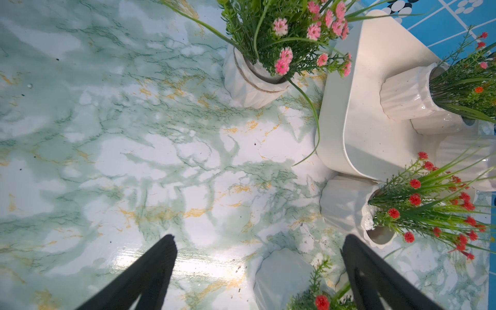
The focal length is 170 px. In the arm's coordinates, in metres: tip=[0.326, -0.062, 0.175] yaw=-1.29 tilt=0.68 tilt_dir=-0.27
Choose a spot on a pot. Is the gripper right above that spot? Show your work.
Pot: pixel (283, 274)
Where the gripper would land: (211, 195)
Gap right in the picture ≈ 0.082 m
Gap up in the picture ≈ -0.090 m
Picture right, in the arm's axes = (cos(yaw), sin(yaw)) = (cos(-1.29), sin(-1.29)) = (0.277, -0.961)
Picture up, in the arm's axes = (-sin(yaw), cos(yaw)) = (0.961, 0.277)
Move = gap right × picture right + gap up × picture up = 0.082 × (0.277, -0.961) + (-0.090) × (0.961, 0.277) = (-0.064, -0.104) m
Target = tip + move = (0.326, -0.062) + (-0.064, -0.104) = (0.262, -0.166) m
Distance to move = √((-0.064)² + (-0.104)²) = 0.122 m
Lined up (within 0.02 m)? 0.122 ≥ 0.02, so no
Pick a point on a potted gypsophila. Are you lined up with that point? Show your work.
Potted gypsophila: pixel (417, 94)
Where the gripper would land: (211, 195)
Gap right in the picture ≈ 0.351 m
Gap up in the picture ≈ 0.157 m
Picture right, in the arm's axes = (cos(yaw), sin(yaw)) = (cos(-1.29), sin(-1.29)) = (0.277, -0.961)
Picture up, in the arm's axes = (-sin(yaw), cos(yaw)) = (0.961, 0.277)
Move = gap right × picture right + gap up × picture up = 0.351 × (0.277, -0.961) + 0.157 × (0.961, 0.277) = (0.248, -0.294) m
Target = tip + move = (0.326, -0.062) + (0.248, -0.294) = (0.574, -0.356) m
Distance to move = √(0.248² + (-0.294)²) = 0.385 m
Lined up (within 0.02 m)? 0.385 ≥ 0.02, so no
